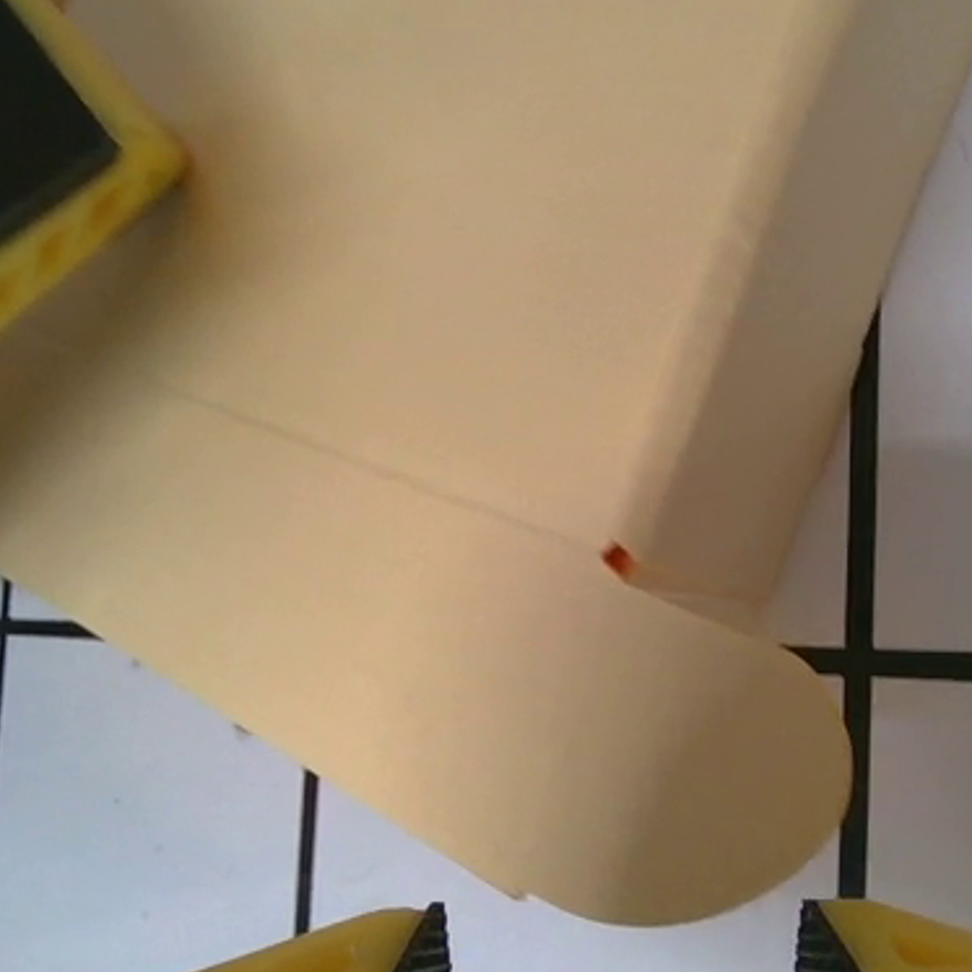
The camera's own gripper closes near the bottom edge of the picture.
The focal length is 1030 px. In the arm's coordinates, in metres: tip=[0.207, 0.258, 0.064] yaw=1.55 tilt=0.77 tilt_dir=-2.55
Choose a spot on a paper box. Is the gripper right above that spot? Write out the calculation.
Paper box: pixel (487, 323)
Where the gripper would land: (822, 876)
Error right in the picture ~ -0.023 m
Error up in the picture ~ 0.071 m
Picture right, in the arm's axes = (cos(yaw), sin(yaw)) = (cos(1.55), sin(1.55)) = (0.021, 1.000)
Picture up, in the arm's axes = (-sin(yaw), cos(yaw)) = (-1.000, 0.021)
Move = error right * picture right + error up * picture up = -0.023 * (0.021, 1.000) + 0.071 * (-1.000, 0.021) = (-0.071, -0.022) m
Goal = tip + move = (0.207, 0.258) + (-0.071, -0.022) = (0.136, 0.236) m
Distance to move = sqrt((-0.071)**2 + (-0.022)**2) = 0.074 m
Lined up (within 0.02 m)? 0.074 >= 0.02, so no
